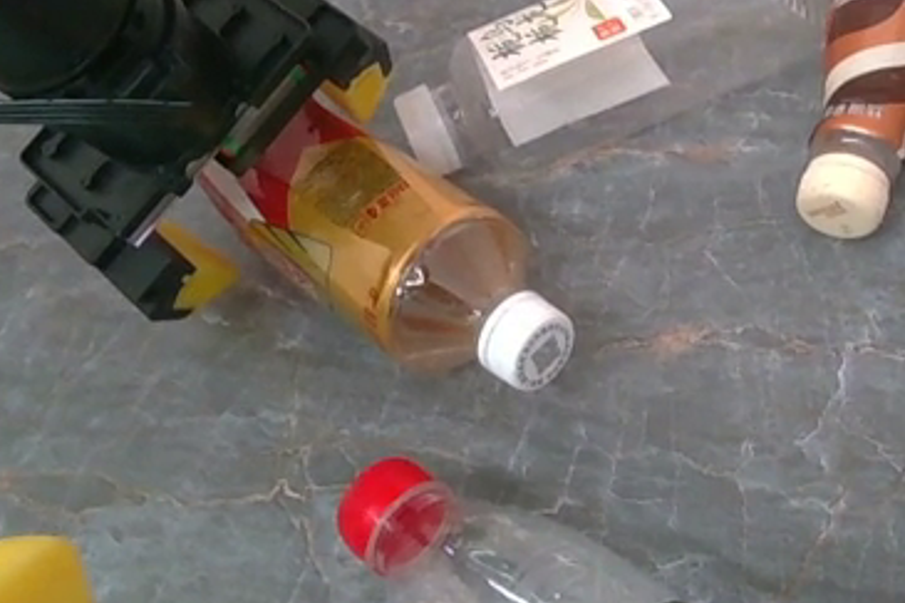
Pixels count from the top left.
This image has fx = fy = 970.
Q: Swiping the amber bottle located at (395, 254) away from the gripper: right or left, from the camera's view?
A: left
Q: Which sideways direction, left or right, would bring the gripper nearer to the amber bottle located at (395, 254) as the camera sees it?
A: left
